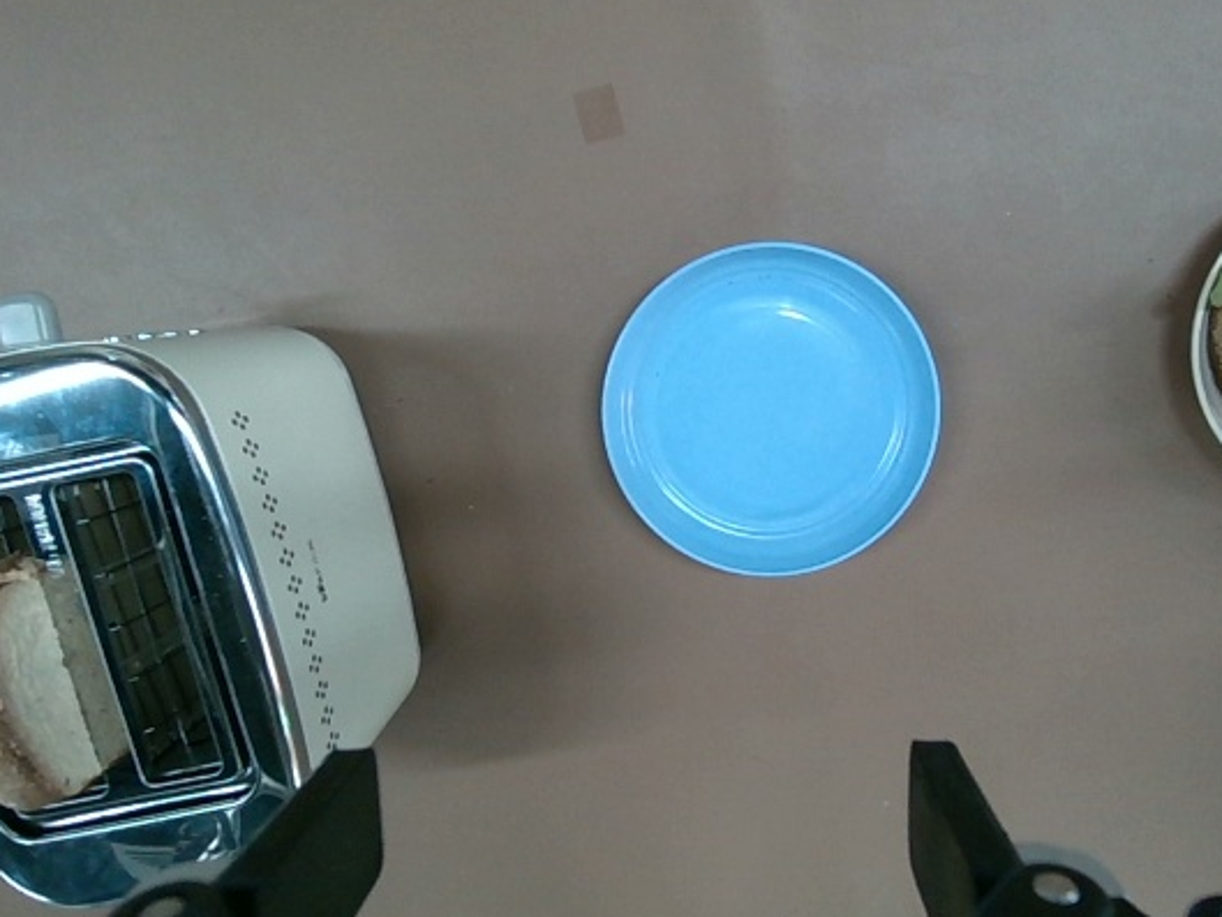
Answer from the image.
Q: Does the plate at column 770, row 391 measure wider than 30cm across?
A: no
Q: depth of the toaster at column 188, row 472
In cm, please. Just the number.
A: 37.0
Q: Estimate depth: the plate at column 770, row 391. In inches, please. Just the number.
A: 21.3
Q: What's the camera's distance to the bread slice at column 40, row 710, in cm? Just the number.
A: 35.6
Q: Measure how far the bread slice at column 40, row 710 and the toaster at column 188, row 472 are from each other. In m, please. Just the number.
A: 0.109
